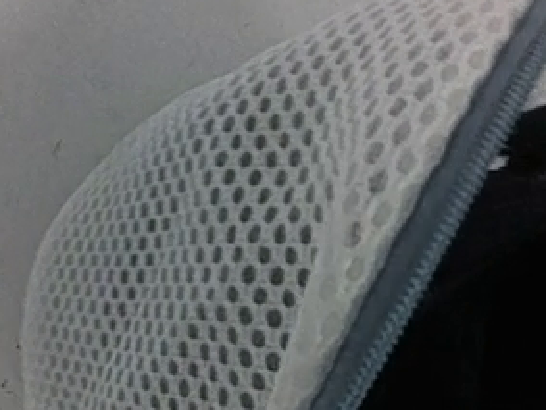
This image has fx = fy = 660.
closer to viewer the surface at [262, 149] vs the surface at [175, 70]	the surface at [262, 149]
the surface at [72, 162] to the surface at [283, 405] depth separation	4.2 in
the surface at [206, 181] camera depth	4.1 in
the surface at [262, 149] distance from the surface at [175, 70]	4.5 in
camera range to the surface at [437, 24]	3.4 in
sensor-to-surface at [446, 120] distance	3.0 in
